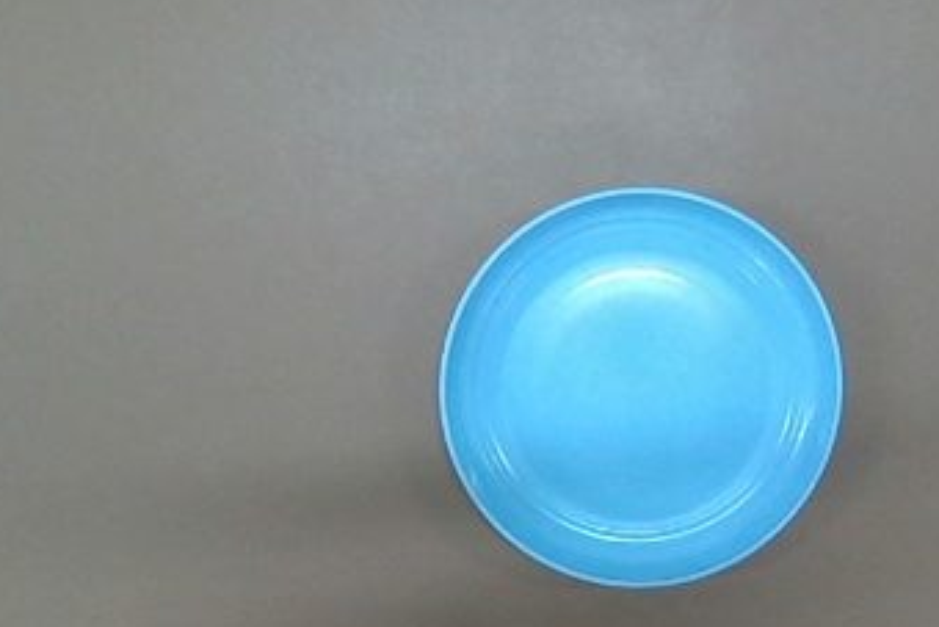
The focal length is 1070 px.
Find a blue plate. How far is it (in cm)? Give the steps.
Location: (639, 388)
Opposite edges: (440, 388), (843, 388)
Size in the image = 843 - 440 = 403 px
Actual size ~ 19.7 cm
Depth = focal length * actual size / size in the image = 1070 * 19.7 / 403 = 52.3 cm
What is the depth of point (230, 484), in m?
0.55
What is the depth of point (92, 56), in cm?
51.8
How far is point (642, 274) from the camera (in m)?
0.53
